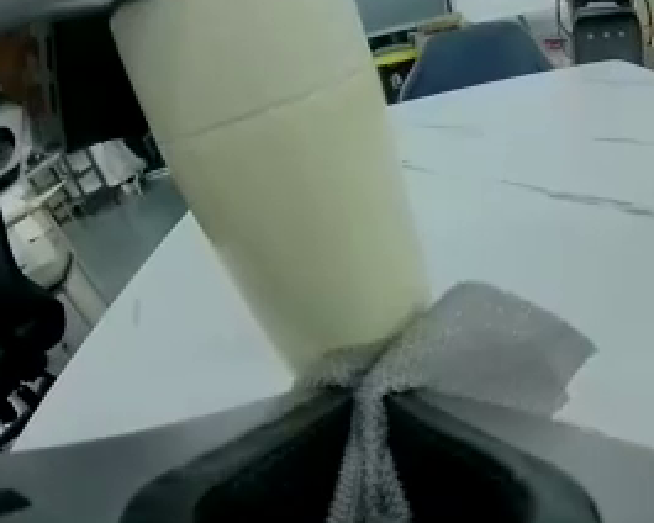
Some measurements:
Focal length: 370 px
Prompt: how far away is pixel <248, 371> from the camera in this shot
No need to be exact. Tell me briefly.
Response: It's about 23 cm away.

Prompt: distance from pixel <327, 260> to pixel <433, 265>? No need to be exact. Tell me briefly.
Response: About 16 cm apart.

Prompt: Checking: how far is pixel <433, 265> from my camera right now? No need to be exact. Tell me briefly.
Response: Close to 25 cm.

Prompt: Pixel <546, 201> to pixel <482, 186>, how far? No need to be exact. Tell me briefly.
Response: 6 cm

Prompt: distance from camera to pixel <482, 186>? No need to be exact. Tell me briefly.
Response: Its depth is about 30 cm.

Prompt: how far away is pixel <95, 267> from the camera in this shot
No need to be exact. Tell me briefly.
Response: Roughly 237 cm from the viewpoint.

